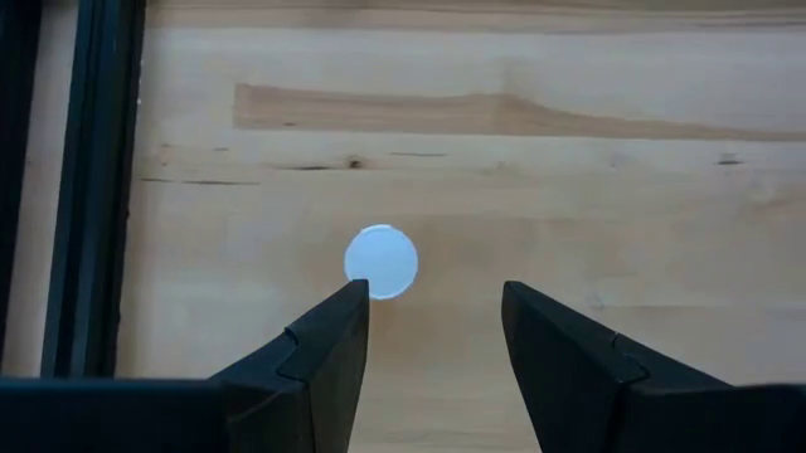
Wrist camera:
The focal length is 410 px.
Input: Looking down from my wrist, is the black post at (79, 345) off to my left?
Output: Yes
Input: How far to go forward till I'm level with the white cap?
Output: Approximately 0.046 meters
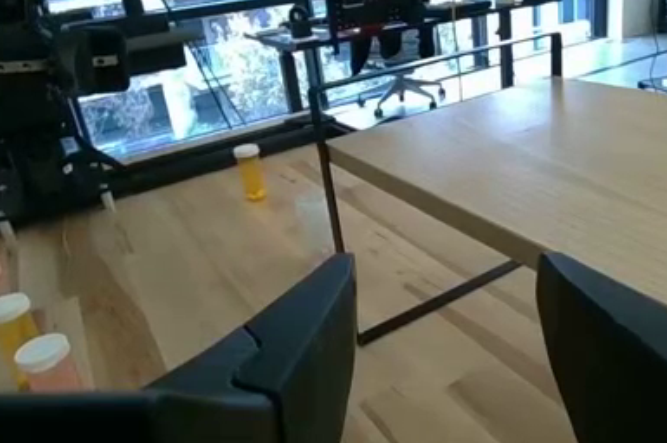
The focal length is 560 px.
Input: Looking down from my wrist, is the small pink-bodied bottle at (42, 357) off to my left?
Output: Yes
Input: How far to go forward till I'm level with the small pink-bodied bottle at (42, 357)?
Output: Approximately 0.153 meters
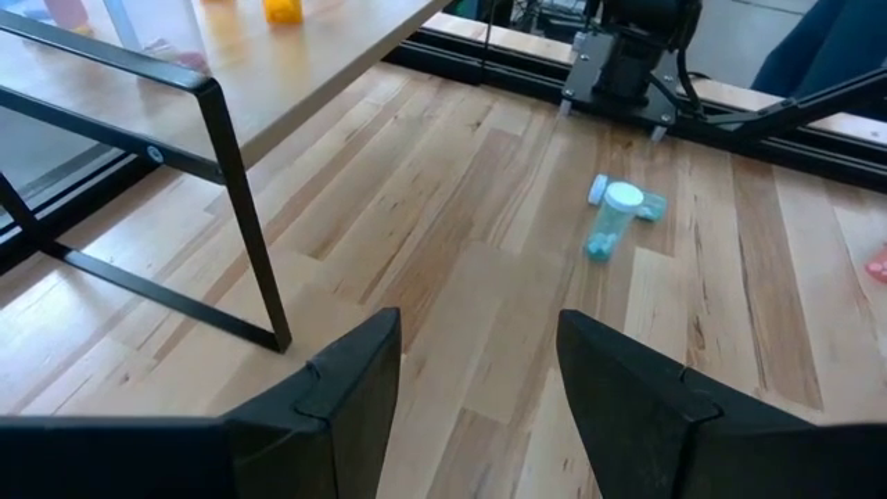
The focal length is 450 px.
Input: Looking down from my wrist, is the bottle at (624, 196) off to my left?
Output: No
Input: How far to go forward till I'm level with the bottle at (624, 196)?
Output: Approximately 0.227 meters
